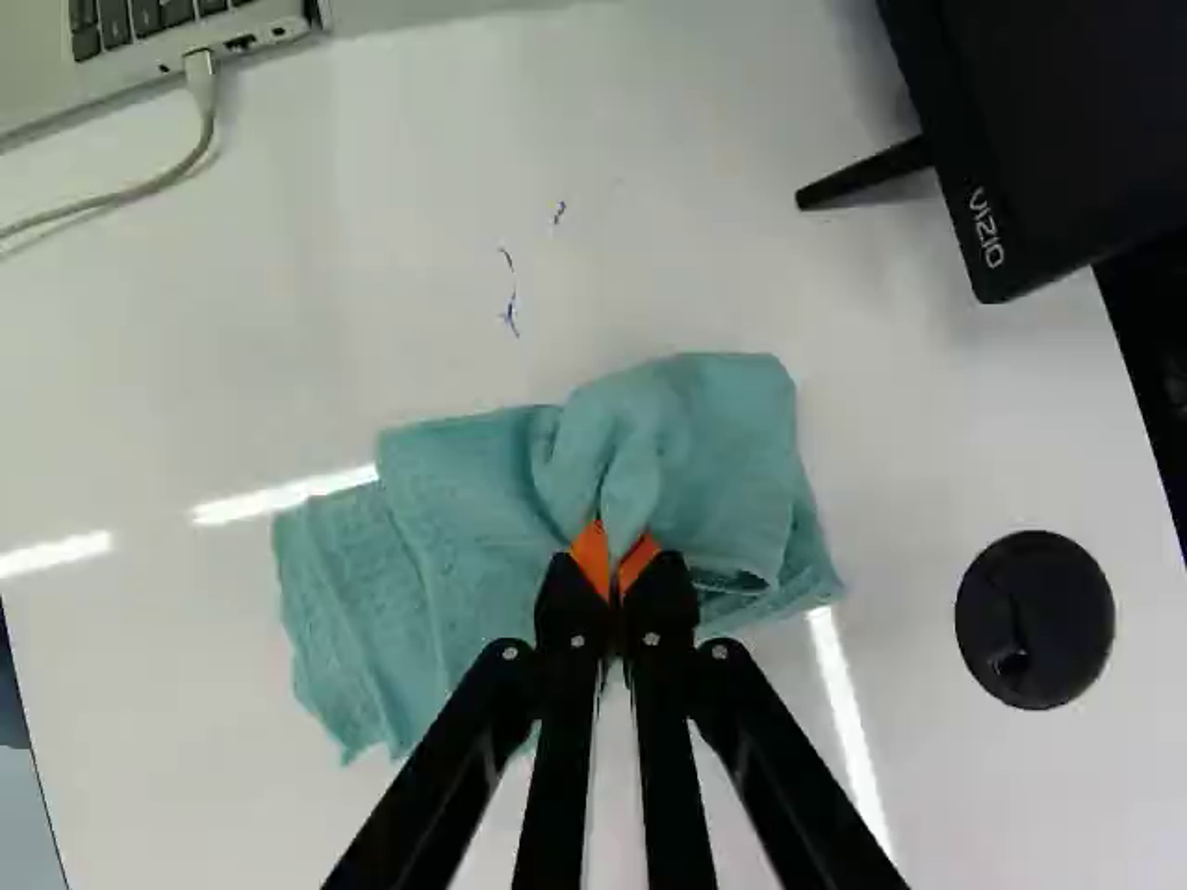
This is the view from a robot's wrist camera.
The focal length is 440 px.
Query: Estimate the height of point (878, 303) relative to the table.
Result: 0.0 centimetres
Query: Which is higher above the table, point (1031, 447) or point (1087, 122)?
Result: point (1087, 122)
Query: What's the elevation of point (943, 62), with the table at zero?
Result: 6.1 centimetres
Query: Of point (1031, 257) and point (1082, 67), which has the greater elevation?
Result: point (1082, 67)
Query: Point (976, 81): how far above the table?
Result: 6.9 centimetres
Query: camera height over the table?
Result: 21.9 centimetres
